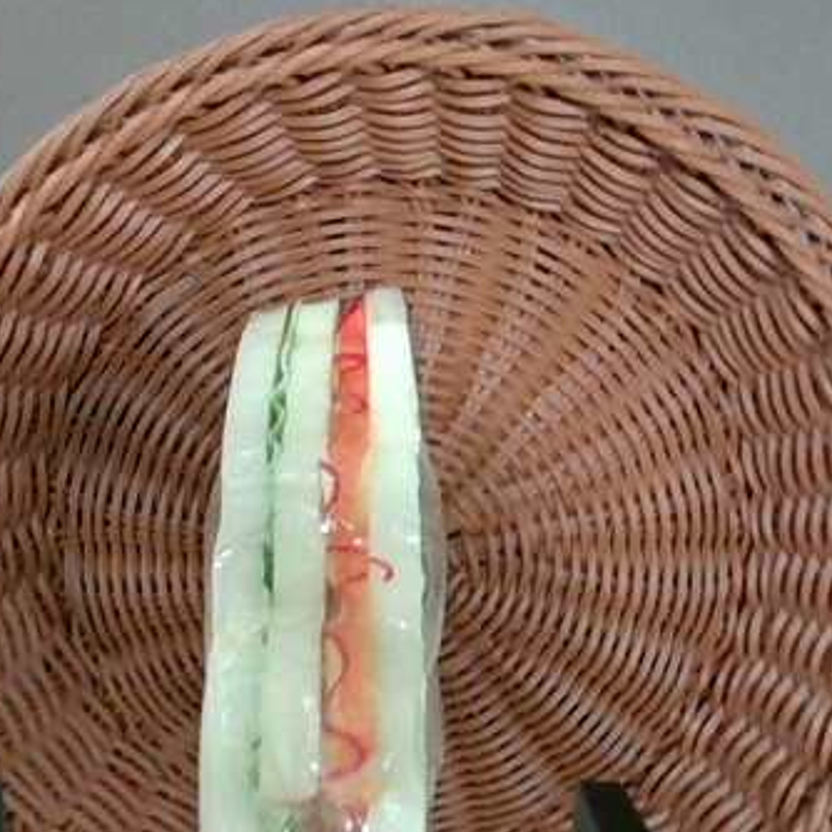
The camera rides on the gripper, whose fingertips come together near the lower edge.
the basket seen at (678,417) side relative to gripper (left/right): right
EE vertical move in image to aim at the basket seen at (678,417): up
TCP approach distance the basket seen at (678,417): 13.6cm
